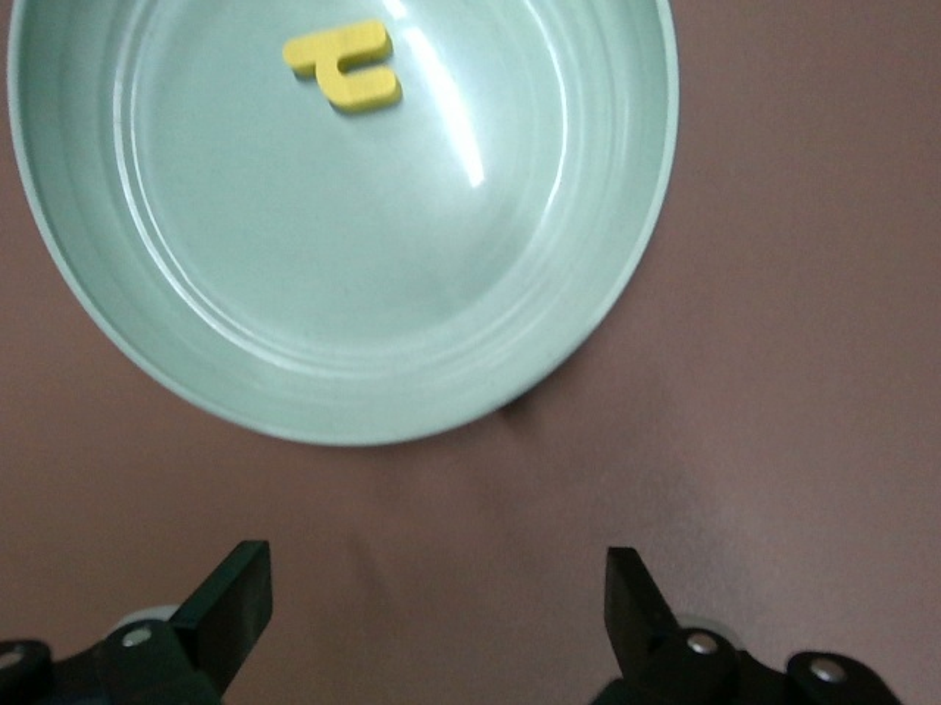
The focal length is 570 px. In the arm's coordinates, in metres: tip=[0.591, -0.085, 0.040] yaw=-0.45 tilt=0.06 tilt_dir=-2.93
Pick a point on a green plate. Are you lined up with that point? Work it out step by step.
Green plate: pixel (328, 275)
Where the gripper would land: (452, 512)
Gap right in the picture ≈ -0.040 m
Gap up in the picture ≈ 0.086 m
Picture right, in the arm's axes = (cos(yaw), sin(yaw)) = (cos(-0.45), sin(-0.45)) = (0.900, -0.435)
Picture up, in the arm's axes = (-sin(yaw), cos(yaw)) = (0.435, 0.900)
Move = gap right × picture right + gap up × picture up = -0.040 × (0.900, -0.435) + 0.086 × (0.435, 0.900) = (0.001, 0.095) m
Goal = tip + move = (0.591, -0.085) + (0.001, 0.095) = (0.592, 0.010) m
Distance to move = √(0.001² + 0.095²) = 0.095 m
Lined up (within 0.02 m)? 0.095 ≥ 0.02, so no
